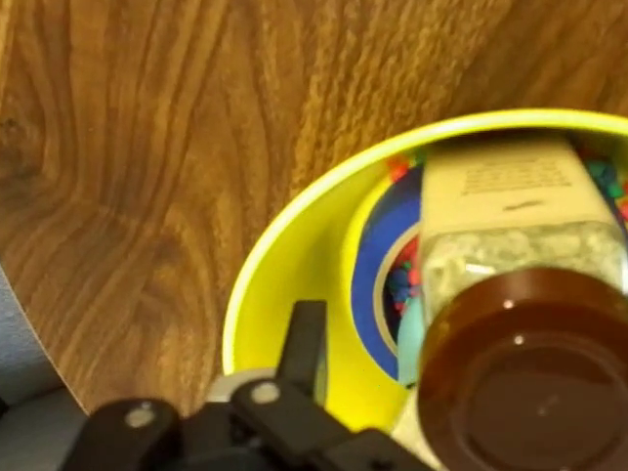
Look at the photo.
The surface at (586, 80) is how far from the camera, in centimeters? 22.3
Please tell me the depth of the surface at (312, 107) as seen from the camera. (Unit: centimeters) 24.3
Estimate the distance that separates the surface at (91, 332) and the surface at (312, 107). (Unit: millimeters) 141
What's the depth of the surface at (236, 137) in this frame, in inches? 9.9
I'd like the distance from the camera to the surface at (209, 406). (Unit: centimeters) 12.2
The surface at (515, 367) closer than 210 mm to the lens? yes
